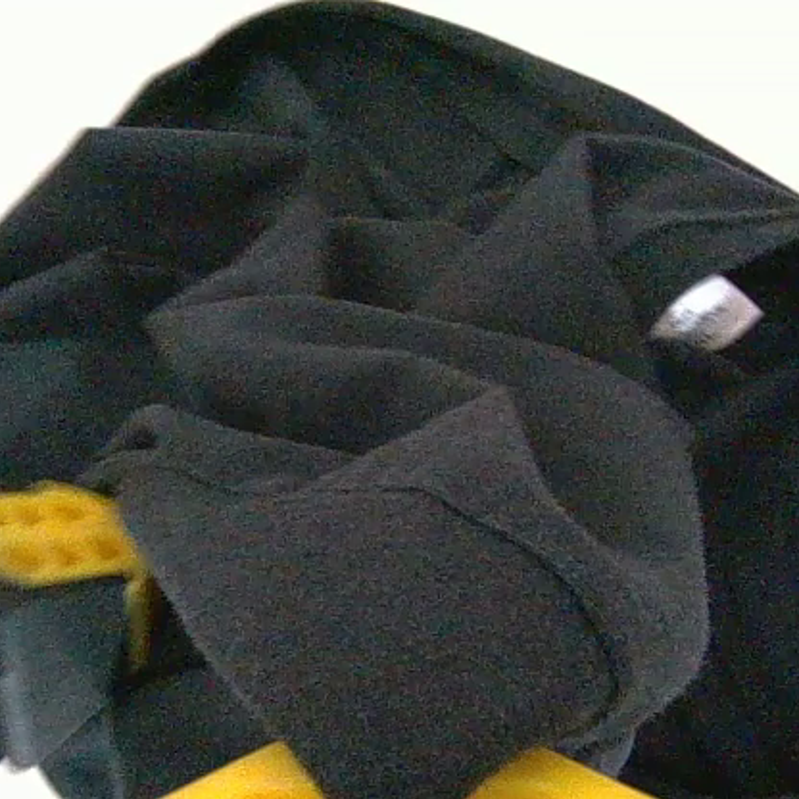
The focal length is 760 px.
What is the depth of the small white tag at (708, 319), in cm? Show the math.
True size ≈ 1.9 cm
Opposite edges: (684, 343), (739, 289)
Size in pixels = √((739 - 684)² + (343 - 289)²) = 77 px
Depth = focal length × true size / size in pixels = 760 × 1.9 / 77 = 18.8 cm
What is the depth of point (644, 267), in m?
0.182
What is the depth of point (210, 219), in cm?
26.1
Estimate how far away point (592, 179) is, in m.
0.197
